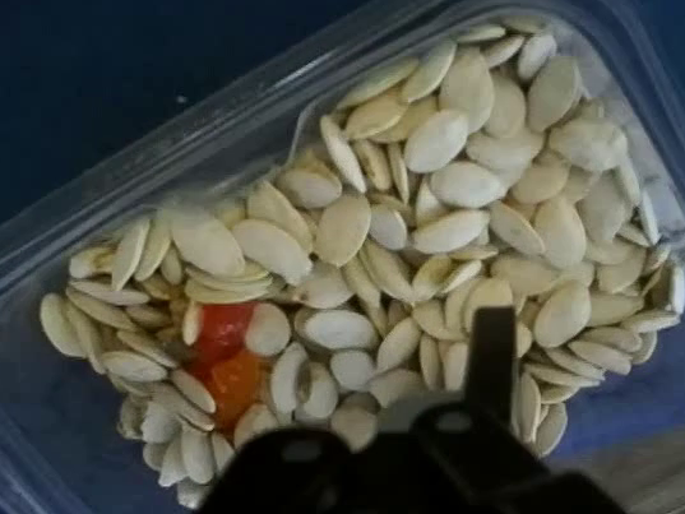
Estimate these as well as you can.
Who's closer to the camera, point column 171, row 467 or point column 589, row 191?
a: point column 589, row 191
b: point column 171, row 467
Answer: a
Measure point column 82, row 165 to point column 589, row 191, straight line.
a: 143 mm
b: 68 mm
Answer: a
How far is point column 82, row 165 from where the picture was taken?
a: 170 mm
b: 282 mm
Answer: b
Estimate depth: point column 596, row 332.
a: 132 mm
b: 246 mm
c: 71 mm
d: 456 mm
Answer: b
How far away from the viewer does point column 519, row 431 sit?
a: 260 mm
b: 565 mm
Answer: a
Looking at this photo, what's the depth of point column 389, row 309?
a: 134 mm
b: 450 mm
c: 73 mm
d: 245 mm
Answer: d
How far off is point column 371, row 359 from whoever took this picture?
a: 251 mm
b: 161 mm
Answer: a
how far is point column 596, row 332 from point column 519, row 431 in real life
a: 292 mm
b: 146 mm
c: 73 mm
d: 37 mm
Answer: d
